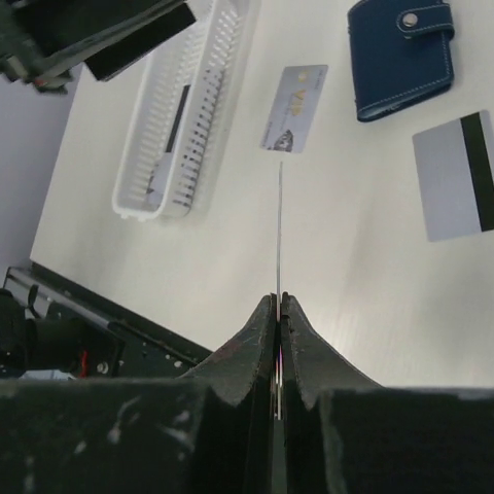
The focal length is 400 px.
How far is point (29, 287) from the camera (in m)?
0.650
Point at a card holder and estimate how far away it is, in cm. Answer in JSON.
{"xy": [400, 38], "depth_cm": 30.7}
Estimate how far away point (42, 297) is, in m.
0.610
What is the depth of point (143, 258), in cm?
48.0
